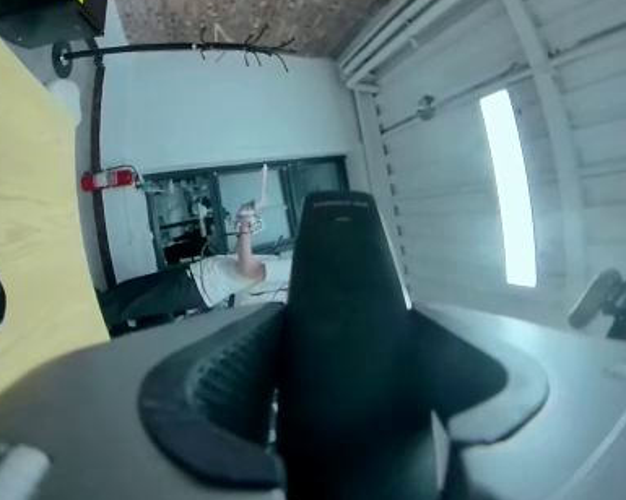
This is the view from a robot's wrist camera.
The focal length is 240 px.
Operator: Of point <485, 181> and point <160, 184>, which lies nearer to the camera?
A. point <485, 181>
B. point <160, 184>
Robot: A
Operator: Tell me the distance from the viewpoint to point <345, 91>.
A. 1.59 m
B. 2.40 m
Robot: B
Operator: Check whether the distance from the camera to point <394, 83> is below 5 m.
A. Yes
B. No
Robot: A
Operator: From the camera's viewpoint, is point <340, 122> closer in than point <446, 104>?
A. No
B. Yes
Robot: A
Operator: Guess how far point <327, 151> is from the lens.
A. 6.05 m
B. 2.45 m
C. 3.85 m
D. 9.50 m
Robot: B
